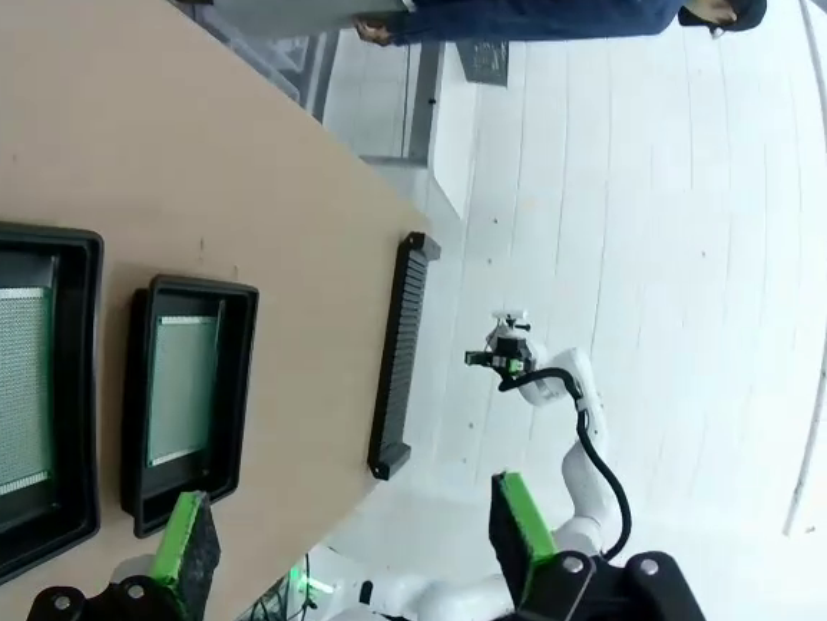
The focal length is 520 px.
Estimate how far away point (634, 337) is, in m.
1.842
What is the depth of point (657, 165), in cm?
179.8
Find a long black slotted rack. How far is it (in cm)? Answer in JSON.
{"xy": [397, 356], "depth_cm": 97.9}
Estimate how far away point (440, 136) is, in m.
1.212
